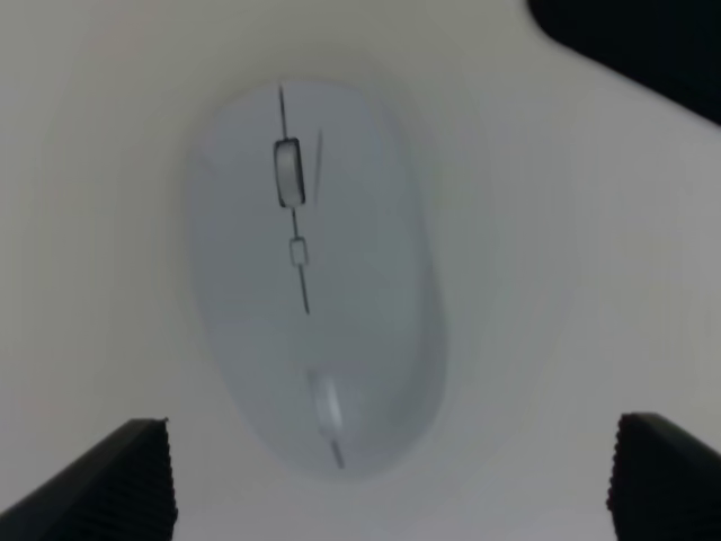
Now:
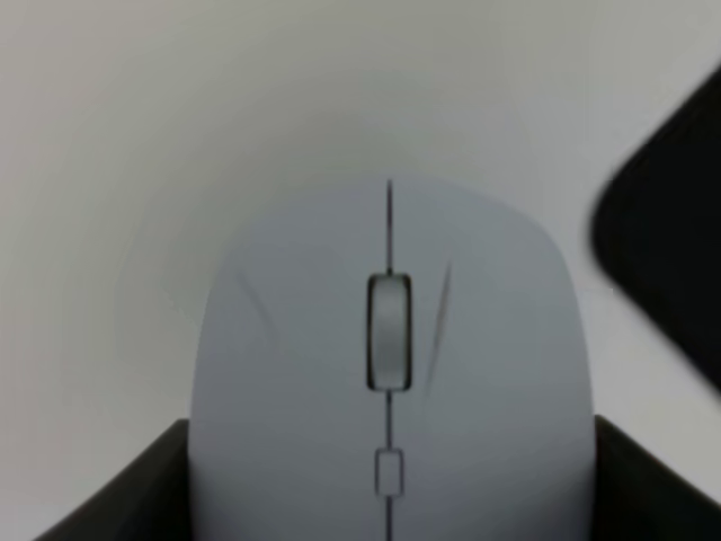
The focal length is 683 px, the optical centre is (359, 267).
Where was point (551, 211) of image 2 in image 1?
[493, 18]
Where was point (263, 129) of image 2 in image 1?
[202, 24]
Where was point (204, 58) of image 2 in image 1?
out of view
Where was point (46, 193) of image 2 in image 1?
[34, 143]
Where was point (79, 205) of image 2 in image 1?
[65, 146]
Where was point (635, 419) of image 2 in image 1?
[631, 197]
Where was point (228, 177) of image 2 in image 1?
[185, 80]
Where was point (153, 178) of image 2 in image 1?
[120, 101]
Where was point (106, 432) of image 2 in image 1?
[149, 345]
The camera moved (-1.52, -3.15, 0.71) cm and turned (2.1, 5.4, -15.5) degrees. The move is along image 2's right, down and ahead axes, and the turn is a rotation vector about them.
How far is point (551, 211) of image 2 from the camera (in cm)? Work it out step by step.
Same point in image 1: (493, 18)
Lens distortion: small
Corrected for the turn = (493, 18) rotated by (-2.1, -5.4, 15.5) degrees = (483, 85)
Disparity in y = 85 - 211 = -126 px
Pixels from centre = 85 - 267 = -182 px
Depth = (focal length * move down - pixels from centre * move ahead) / disparity = (683 * (-3.15) - (-182) * 0.71) / (-126) = (-2151.45 - (-129.22)) / (-126) = -2022.23 / (-126) = 16.0 cm
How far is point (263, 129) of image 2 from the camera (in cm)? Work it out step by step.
Same point in image 1: (202, 24)
Lens distortion: small
Corrected for the turn = (202, 24) rotated by (-2.1, -5.4, 15.5) degrees = (205, 5)
Disparity in y = 5 - 129 = -124 px
Pixels from centre = 5 - 267 = -262 px
Depth = (focal length * move down - pixels from centre * move ahead) / disparity = (683 * (-3.15) - (-262) * 0.71) / (-124) = (-2151.45 - (-186.02)) / (-124) = -1965.43 / (-124) = 15.9 cm
